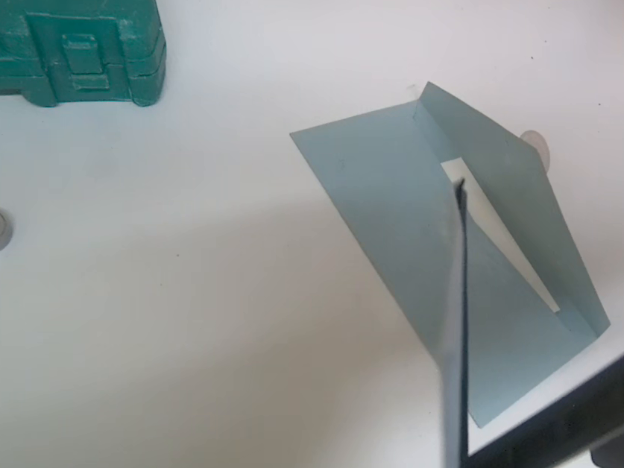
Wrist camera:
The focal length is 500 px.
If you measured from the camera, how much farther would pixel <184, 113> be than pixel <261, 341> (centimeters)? roughly 8.3 cm
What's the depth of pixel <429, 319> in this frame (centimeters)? roughly 28.9 cm
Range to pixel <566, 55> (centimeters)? roughly 47.4 cm
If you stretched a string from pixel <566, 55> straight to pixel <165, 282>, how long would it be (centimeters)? roughly 42.3 cm
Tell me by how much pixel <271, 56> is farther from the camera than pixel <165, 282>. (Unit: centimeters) roughly 11.2 cm
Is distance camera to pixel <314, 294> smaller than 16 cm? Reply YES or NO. NO
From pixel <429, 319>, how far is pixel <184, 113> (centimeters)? roughly 19.6 cm
